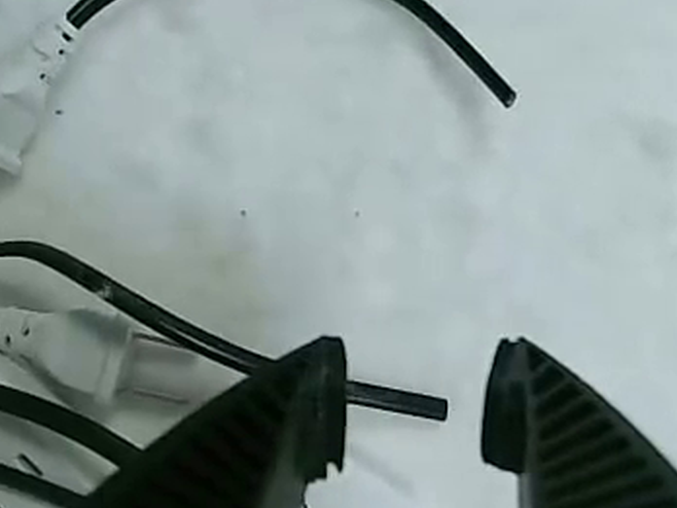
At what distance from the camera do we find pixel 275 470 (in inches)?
4.26

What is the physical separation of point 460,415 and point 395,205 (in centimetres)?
5.1

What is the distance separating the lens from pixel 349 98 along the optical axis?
0.21 meters

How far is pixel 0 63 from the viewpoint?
227 millimetres

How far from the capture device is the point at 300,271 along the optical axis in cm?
21.0

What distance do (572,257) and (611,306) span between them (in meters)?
0.01

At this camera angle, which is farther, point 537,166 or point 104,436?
point 537,166

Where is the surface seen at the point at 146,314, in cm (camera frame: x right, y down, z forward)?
(-4.0, 1.3, 19.0)

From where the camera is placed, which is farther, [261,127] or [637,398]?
[261,127]

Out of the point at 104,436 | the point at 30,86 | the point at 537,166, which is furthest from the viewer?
the point at 30,86

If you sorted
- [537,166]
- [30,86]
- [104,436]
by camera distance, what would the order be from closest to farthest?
1. [104,436]
2. [537,166]
3. [30,86]

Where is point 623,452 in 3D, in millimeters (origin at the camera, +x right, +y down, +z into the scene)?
(35, 24, 105)

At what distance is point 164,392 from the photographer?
212 millimetres

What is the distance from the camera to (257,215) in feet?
0.70

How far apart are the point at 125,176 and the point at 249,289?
0.138 ft

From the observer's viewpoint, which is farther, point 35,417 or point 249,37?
point 249,37

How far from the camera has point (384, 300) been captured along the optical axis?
0.674 feet

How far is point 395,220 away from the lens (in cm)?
20.7

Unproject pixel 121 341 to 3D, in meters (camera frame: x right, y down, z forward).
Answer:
(-0.049, 0.020, 0.203)

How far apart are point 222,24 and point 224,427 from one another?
13.1cm

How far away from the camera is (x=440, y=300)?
0.20 meters

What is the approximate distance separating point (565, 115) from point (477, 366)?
62 millimetres
